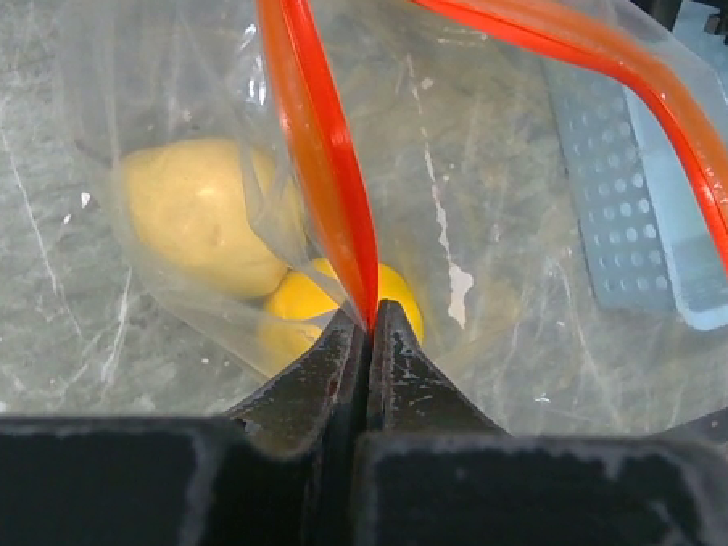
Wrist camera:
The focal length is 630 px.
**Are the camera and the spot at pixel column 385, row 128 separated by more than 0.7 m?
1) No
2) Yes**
1

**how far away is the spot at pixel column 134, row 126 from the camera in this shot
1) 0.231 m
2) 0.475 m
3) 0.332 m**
3

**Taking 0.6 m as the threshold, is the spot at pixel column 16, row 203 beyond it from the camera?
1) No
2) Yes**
1

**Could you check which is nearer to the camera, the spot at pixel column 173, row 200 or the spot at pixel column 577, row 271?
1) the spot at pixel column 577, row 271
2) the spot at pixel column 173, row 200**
2

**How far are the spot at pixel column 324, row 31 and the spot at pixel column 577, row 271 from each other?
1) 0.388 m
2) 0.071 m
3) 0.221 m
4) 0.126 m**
3

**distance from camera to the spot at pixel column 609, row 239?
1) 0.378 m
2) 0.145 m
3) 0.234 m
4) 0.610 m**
1

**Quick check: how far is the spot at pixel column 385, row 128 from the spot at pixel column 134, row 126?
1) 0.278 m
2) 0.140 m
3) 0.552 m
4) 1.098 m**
2

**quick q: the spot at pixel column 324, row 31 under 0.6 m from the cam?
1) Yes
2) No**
1

